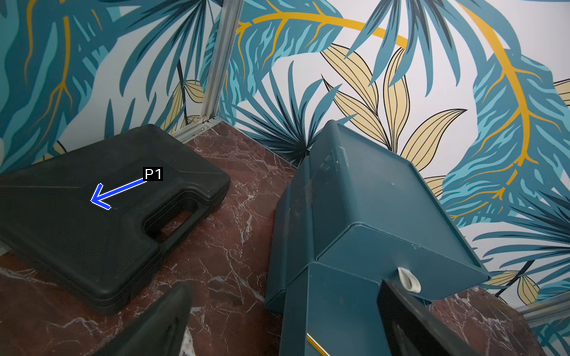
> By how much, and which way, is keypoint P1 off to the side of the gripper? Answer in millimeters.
Left: 233 mm
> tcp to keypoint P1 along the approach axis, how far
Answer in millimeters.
About 141 mm
